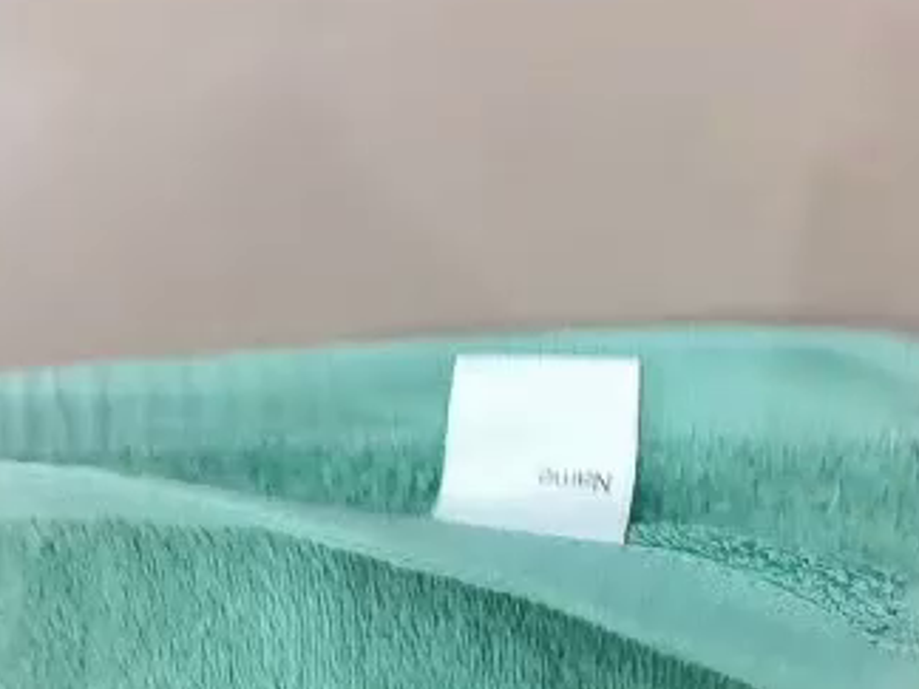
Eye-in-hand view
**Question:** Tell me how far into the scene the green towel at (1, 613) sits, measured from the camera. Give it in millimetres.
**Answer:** 203 mm

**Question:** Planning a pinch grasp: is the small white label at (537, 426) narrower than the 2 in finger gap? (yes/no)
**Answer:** Yes

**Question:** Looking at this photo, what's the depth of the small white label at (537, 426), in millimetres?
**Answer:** 168 mm

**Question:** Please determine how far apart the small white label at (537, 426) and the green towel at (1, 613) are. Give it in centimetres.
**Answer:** 13.2 cm

